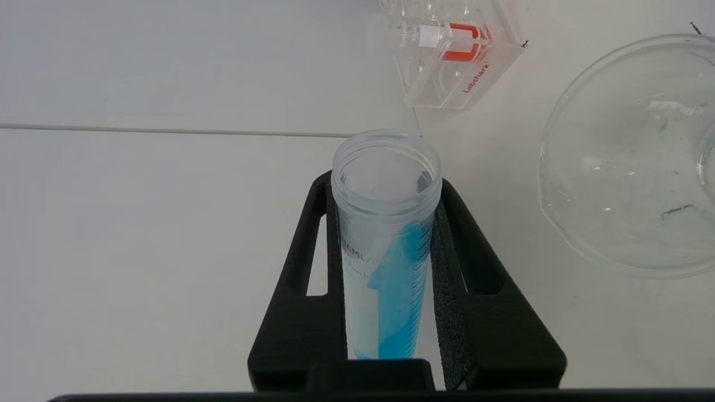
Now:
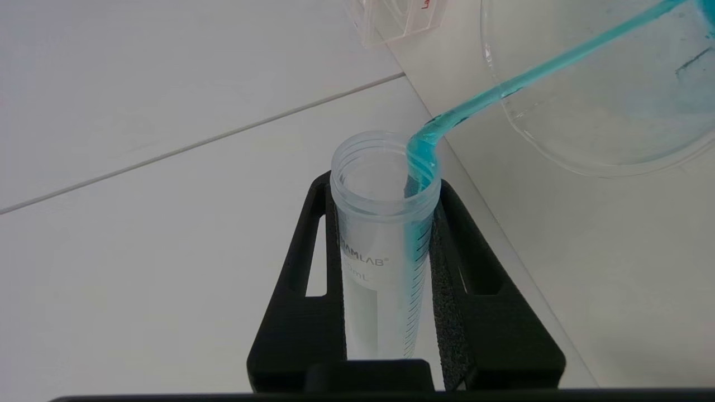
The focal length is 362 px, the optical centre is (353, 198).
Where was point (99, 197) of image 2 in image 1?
[102, 148]
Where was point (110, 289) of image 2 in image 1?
[78, 240]
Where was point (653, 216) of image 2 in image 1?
[611, 329]
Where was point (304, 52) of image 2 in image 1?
[340, 88]
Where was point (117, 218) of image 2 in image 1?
[112, 173]
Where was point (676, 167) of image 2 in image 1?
[642, 292]
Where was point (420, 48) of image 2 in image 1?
[445, 122]
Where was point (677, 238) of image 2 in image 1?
[627, 353]
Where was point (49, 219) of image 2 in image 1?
[42, 151]
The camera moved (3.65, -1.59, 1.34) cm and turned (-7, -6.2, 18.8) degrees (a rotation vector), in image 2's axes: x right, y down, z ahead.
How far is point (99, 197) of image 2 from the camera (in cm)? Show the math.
Same point in image 1: (102, 148)
Lens distortion: small
With the camera's turn undone = (102, 148) rotated by (7, 6.2, -18.8) degrees = (144, 181)
Disparity in x = 144 - 99 = 45 px
Pixels from centre = 144 - 353 = -209 px
Depth = (focal length * move right - pixels from centre * move ahead) / disparity = (362 * 3.65 - (-209) * 1.34) / 45 = (1321.3 - (-280.06)) / 45 = 1601.36 / 45 = 35.6 cm
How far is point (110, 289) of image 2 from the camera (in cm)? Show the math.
Same point in image 1: (78, 240)
Lens distortion: small
With the camera's turn undone = (78, 240) rotated by (7, 6.2, -18.8) degrees = (158, 268)
Disparity in x = 158 - 110 = 48 px
Pixels from centre = 158 - 353 = -195 px
Depth = (focal length * move right - pixels from centre * move ahead) / disparity = (362 * 3.65 - (-195) * 1.34) / 48 = (1321.3 - (-261.3)) / 48 = 1582.6 / 48 = 33.0 cm
